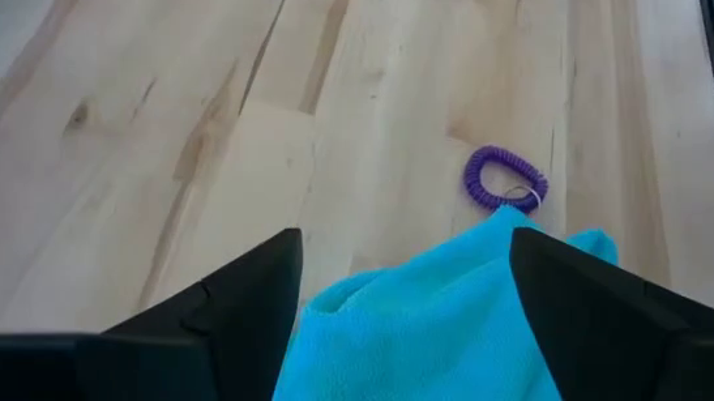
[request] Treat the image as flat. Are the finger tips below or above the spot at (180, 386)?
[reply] The finger tips appear above the spot at (180, 386) in the image.
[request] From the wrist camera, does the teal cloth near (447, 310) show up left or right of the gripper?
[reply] It's right for the teal cloth near (447, 310).
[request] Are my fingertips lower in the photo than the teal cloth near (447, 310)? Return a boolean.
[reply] False.
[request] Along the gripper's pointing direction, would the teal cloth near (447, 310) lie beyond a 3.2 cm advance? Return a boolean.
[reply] True
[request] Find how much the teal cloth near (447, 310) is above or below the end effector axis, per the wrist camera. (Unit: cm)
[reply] Go 7 cm down.
